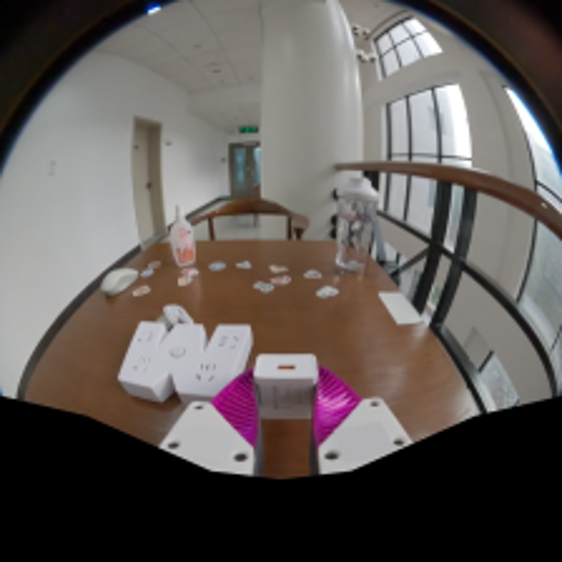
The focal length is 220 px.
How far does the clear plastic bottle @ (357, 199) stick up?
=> About 7.6 inches
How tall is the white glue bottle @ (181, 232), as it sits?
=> About 4.7 inches
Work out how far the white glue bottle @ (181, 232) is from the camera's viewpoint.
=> About 18.1 inches
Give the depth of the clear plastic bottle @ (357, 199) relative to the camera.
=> About 15.2 inches
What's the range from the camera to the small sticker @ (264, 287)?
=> About 16.5 inches
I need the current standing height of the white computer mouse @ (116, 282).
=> About 1.4 inches
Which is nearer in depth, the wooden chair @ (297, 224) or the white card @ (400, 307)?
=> The white card
